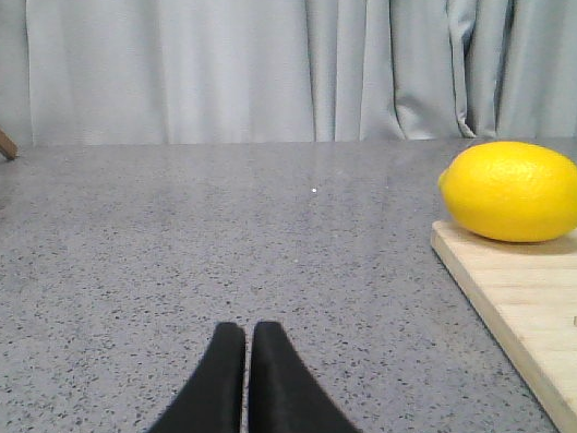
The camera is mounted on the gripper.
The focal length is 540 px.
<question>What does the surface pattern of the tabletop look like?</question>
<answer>It is grey and finely speckled with lighter and darker flecks.</answer>
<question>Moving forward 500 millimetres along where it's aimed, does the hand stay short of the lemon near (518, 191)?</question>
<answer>no</answer>
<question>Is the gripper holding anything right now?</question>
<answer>No, the dark gripper tip at the bottom of the photo doesn't appear to be holding anything.</answer>
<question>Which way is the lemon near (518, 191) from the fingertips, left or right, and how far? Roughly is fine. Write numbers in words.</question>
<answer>right: one hundred sixty-two millimetres</answer>
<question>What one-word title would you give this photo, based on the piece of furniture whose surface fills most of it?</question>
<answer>Tabletop</answer>
